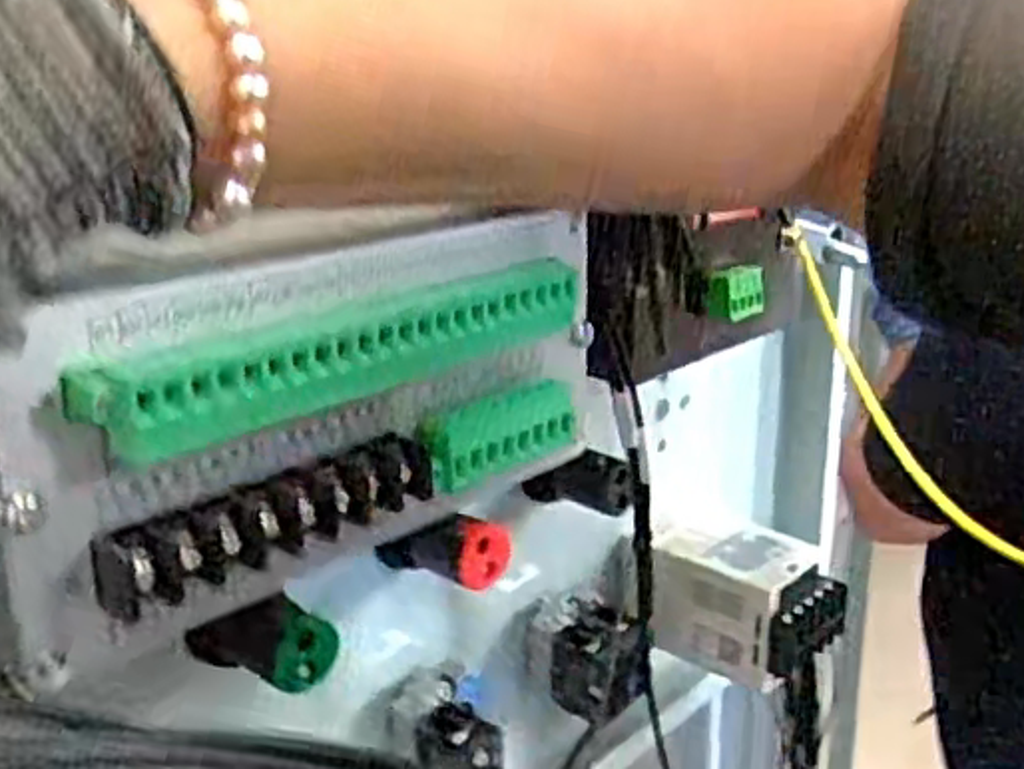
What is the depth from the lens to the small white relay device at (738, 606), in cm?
45.8
